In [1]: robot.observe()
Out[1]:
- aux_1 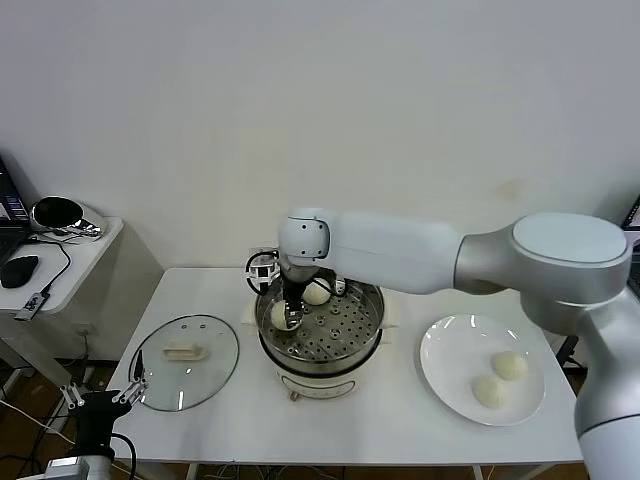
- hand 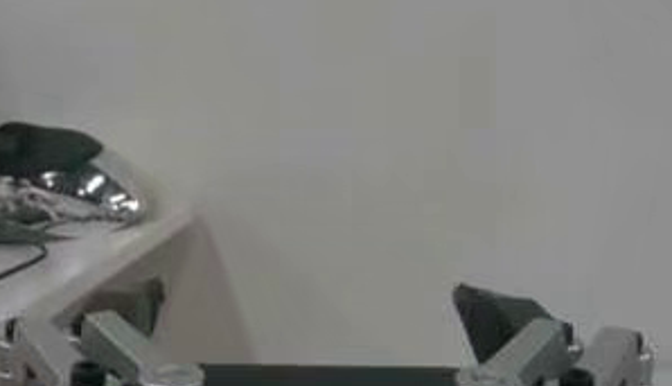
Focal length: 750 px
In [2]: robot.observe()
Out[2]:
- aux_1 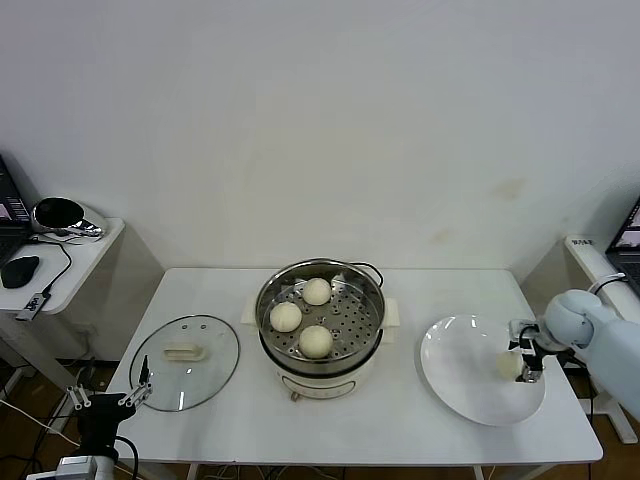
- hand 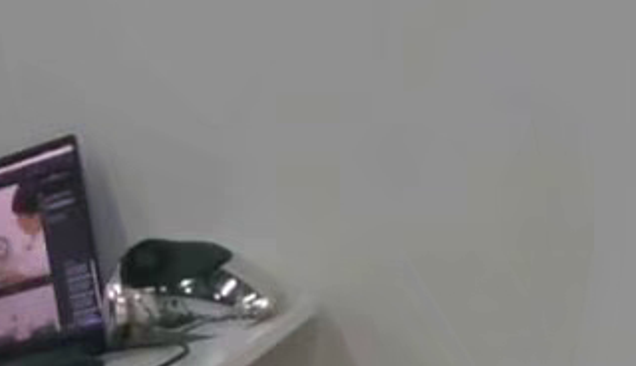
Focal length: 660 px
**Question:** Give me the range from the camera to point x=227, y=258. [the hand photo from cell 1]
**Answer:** 30.2 in

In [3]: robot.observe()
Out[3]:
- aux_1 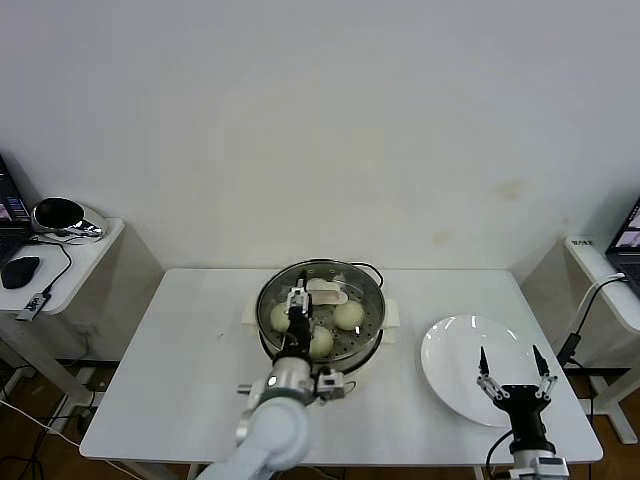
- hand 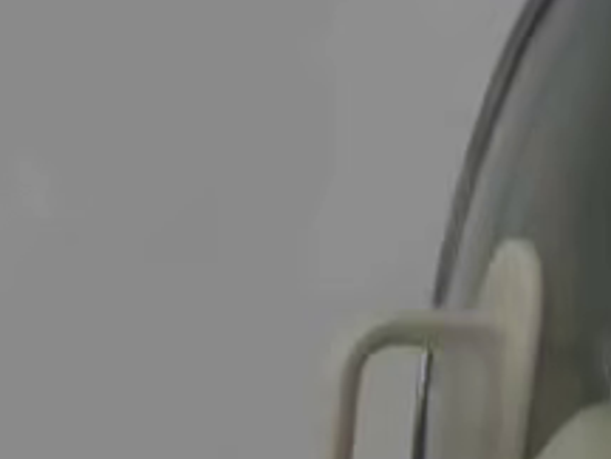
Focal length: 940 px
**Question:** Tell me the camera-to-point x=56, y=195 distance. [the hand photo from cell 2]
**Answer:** 34.4 in

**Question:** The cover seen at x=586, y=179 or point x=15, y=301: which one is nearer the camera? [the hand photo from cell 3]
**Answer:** the cover seen at x=586, y=179

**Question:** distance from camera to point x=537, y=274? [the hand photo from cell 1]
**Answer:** 27.8 in

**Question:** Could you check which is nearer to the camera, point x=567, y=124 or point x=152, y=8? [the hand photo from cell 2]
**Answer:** point x=567, y=124

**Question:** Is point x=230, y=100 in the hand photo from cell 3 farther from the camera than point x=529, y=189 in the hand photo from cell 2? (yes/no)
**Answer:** no

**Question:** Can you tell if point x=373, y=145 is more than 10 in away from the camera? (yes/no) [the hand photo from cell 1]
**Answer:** yes

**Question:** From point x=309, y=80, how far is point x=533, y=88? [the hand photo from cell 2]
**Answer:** 9.9 in

